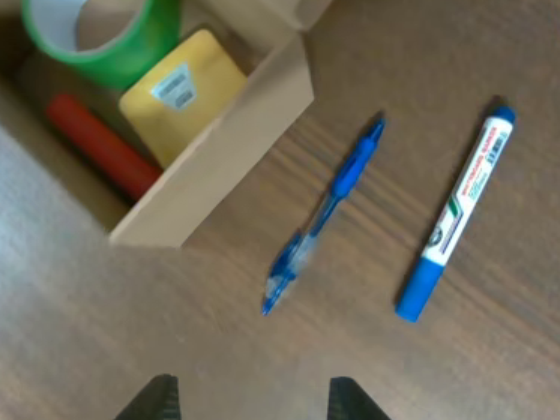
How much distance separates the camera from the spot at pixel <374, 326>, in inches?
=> Roughly 12 inches
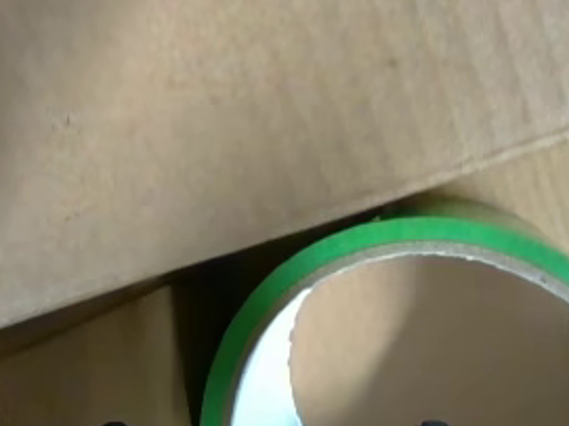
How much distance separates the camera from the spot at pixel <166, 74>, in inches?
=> Roughly 3 inches
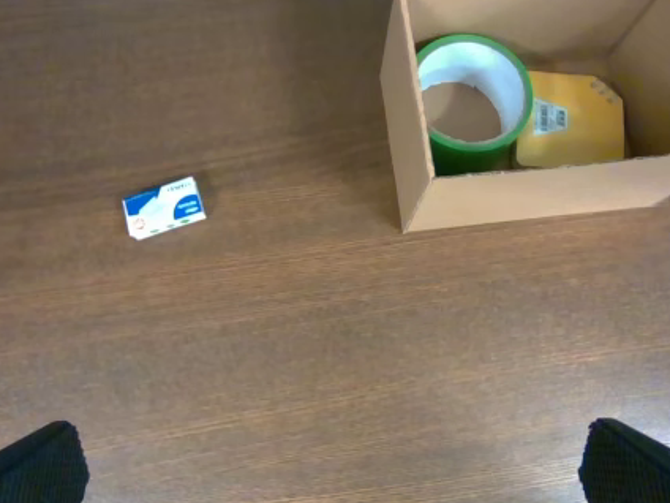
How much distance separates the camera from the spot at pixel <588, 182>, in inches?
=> Roughly 12 inches
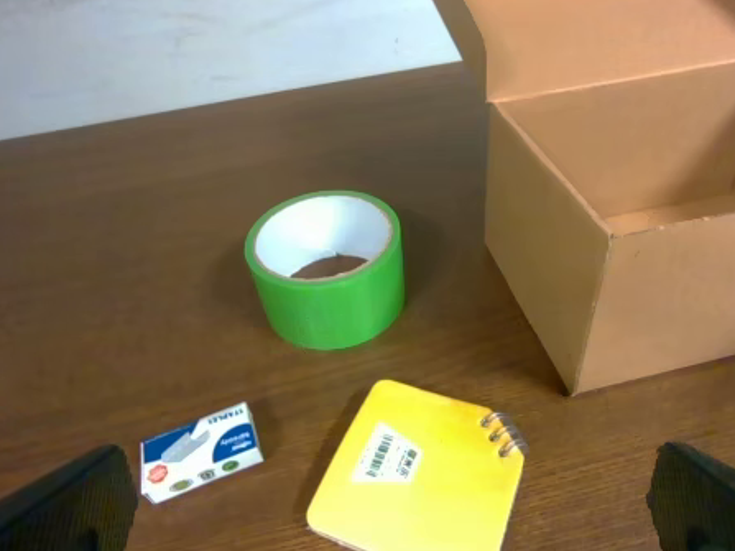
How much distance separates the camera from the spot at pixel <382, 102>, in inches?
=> Roughly 21 inches
